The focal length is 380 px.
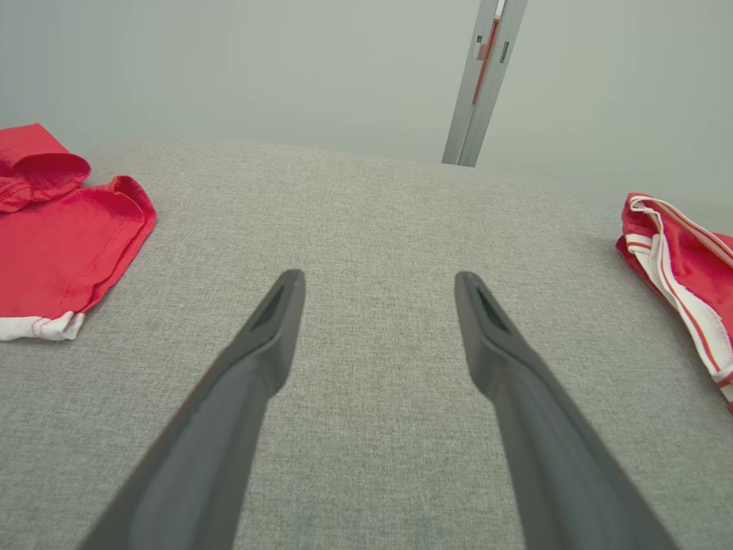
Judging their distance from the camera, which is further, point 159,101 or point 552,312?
point 159,101

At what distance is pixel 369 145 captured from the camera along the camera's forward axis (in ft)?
2.545

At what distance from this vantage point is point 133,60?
0.680m

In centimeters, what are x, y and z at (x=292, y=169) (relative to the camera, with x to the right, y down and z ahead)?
(-7.9, -11.3, 39.5)

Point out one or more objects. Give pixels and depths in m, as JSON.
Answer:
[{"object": "red garment", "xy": [10, 252], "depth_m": 0.246}, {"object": "jersey", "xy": [689, 283], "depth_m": 0.279}]

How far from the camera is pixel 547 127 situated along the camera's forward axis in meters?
0.755

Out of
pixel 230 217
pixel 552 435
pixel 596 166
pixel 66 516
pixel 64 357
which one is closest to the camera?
pixel 552 435

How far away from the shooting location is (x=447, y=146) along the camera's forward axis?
78.1 cm

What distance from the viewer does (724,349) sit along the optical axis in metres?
0.233

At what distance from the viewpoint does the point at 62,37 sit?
653mm

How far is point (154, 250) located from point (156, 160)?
17.9cm

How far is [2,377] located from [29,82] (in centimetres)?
83.6

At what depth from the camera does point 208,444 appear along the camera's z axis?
6.2 centimetres

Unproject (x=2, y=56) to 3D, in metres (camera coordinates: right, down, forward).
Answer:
(-0.709, -0.425, 0.669)

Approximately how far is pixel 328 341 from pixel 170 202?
0.663 ft

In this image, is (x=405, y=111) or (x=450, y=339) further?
(x=405, y=111)

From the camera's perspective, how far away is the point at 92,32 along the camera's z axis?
650 mm

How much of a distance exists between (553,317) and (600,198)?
0.892 feet
